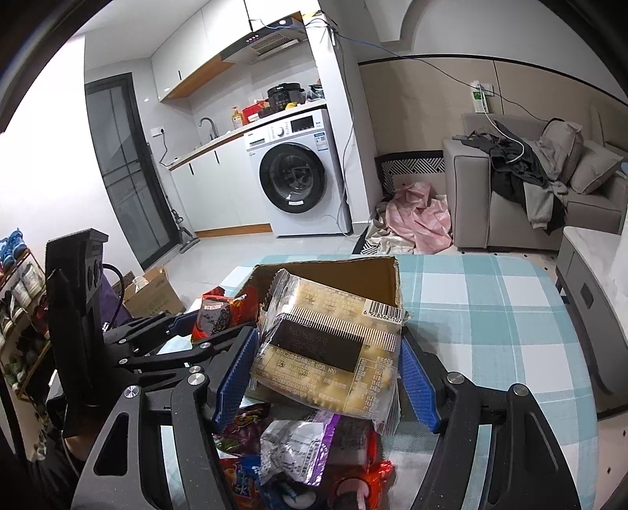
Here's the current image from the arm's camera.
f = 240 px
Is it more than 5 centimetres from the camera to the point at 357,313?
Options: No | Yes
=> Yes
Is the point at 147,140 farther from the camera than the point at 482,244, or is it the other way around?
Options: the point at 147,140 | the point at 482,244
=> the point at 147,140
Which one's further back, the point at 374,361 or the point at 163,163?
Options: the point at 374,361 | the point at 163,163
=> the point at 163,163
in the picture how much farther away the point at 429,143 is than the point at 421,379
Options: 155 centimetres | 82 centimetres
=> 155 centimetres
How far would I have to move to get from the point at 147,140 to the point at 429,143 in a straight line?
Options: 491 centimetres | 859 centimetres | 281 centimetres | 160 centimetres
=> 281 centimetres
